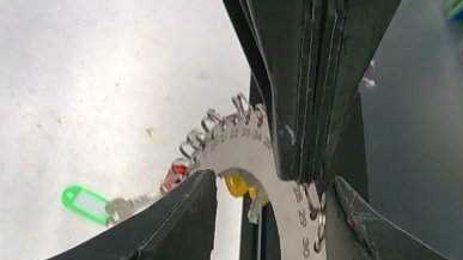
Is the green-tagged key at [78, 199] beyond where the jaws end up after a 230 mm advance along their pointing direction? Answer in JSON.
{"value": false}

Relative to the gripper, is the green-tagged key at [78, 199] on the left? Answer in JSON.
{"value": true}

